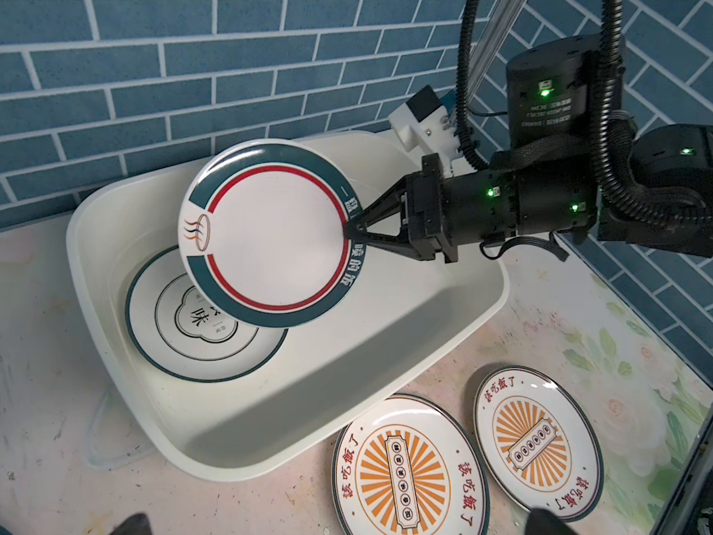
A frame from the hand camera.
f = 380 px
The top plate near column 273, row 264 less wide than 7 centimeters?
nope

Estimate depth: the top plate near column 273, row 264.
That's 0.368 meters.

